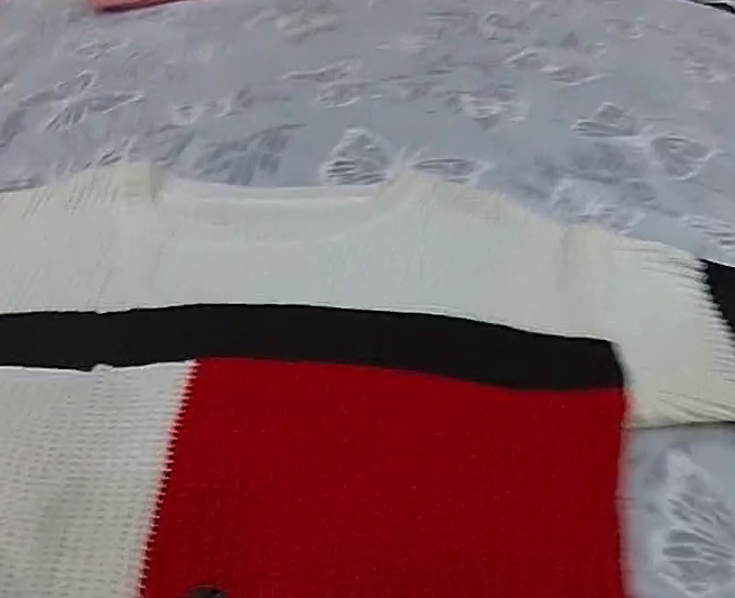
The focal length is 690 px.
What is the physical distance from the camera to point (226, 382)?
0.36 metres

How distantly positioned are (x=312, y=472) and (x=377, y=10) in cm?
80.0

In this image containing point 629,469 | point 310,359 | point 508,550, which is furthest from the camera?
point 310,359

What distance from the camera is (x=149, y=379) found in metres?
0.37

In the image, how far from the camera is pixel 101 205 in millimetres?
508

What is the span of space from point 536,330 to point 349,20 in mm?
646

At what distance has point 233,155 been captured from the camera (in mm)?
581

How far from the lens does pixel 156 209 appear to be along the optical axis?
508mm

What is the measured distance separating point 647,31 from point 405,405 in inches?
35.64

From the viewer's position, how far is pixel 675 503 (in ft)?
1.03

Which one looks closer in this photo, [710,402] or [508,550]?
[508,550]

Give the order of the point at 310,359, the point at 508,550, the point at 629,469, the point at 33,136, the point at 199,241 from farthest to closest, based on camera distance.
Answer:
the point at 33,136
the point at 199,241
the point at 310,359
the point at 629,469
the point at 508,550

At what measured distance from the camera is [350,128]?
24.61 inches

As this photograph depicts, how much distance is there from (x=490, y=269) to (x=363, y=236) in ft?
0.30

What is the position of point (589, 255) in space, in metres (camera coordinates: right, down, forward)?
(0.155, -0.033, 0.474)

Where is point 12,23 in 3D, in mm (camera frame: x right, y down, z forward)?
(-599, -460, 972)

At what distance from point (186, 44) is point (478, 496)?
28.63 inches

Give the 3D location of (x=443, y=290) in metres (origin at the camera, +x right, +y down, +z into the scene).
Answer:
(0.048, -0.006, 0.439)

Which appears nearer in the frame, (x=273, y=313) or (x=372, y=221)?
(x=273, y=313)

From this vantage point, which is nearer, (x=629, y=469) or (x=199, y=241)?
(x=629, y=469)

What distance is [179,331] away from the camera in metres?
0.40

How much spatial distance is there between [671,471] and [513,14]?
0.84 meters

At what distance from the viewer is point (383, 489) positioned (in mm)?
311
